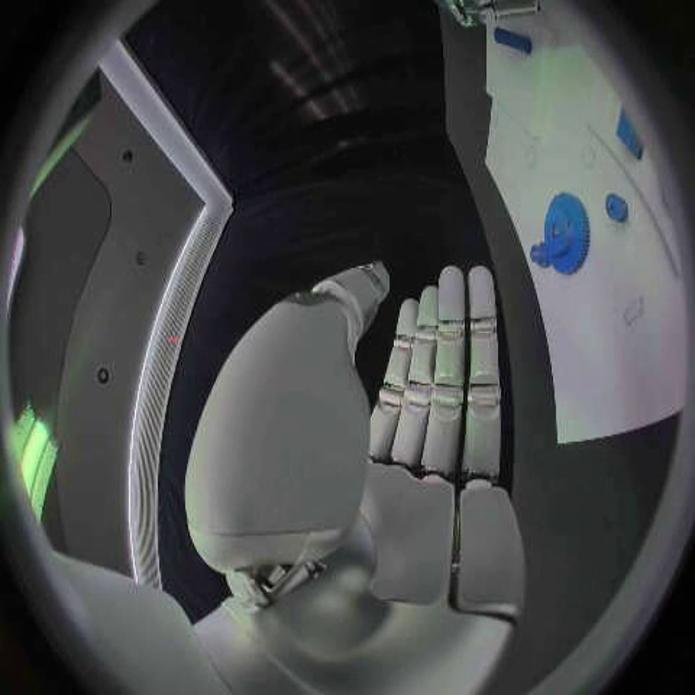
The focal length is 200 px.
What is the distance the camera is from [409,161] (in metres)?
0.757

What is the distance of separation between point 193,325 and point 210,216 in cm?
65.4

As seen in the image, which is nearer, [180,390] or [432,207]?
[432,207]

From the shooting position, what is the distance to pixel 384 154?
81.9 cm

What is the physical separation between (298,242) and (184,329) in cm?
92.5

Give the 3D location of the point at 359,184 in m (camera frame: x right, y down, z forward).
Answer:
(0.050, -0.632, 0.826)

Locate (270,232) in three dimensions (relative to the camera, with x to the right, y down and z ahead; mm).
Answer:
(-435, -505, 952)

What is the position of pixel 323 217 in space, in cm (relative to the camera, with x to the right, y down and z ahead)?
(-12.2, -49.1, 84.6)

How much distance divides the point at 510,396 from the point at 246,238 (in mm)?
1309

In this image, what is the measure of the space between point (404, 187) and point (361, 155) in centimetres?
35.3

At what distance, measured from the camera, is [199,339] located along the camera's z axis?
0.955m

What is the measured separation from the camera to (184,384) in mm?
920

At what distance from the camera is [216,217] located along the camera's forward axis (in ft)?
3.700

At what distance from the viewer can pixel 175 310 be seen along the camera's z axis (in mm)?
968

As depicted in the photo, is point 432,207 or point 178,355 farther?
point 178,355

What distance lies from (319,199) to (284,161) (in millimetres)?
459

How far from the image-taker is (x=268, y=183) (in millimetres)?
1133

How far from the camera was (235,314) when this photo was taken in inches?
34.73

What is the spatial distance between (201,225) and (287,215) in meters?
0.728

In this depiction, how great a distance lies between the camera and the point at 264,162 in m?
1.017

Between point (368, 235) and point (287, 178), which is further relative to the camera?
point (287, 178)
